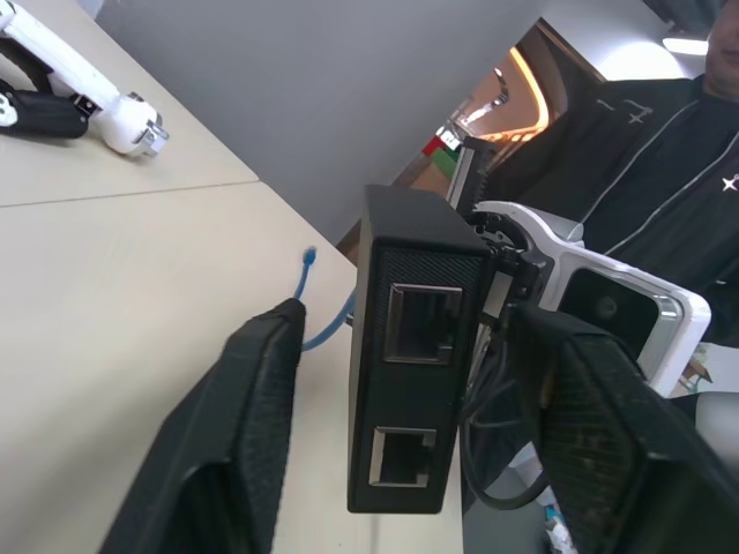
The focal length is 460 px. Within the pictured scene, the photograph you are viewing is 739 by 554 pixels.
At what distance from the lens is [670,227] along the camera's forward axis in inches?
31.82

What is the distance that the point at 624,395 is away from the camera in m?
0.07

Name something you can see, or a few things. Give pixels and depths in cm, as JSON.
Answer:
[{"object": "box", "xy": [416, 347], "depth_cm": 9.5}, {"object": "black jacket", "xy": [642, 149], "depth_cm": 85.5}]

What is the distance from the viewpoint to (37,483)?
0.18 m

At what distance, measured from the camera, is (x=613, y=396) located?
0.07 m

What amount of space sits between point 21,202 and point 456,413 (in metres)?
0.32

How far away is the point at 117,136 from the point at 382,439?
37.4 cm

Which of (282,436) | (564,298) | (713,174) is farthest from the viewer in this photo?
(713,174)

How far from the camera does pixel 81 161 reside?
0.37 meters

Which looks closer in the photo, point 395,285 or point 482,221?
point 395,285

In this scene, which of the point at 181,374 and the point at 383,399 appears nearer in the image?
the point at 383,399

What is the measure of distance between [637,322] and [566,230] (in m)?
0.07

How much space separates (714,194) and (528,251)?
0.82 m

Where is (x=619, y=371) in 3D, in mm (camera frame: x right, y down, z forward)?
(39, 14, 70)

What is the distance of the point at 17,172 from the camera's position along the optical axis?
0.31 metres

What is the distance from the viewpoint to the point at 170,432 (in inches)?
2.52

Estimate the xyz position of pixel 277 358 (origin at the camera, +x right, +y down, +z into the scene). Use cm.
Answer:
(-1.7, 1.4, 8.4)

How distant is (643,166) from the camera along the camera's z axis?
0.85m
